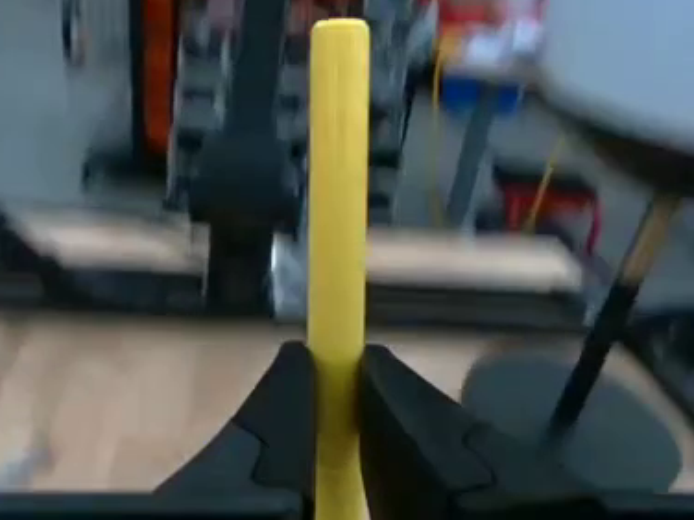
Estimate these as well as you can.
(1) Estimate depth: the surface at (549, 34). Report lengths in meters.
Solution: 0.339
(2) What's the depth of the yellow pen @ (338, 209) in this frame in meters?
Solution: 0.096
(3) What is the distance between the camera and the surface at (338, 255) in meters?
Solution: 0.097
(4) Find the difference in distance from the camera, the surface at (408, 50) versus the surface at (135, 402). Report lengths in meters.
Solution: 1.516
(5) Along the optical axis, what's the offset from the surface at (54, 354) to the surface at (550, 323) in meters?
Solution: 0.117
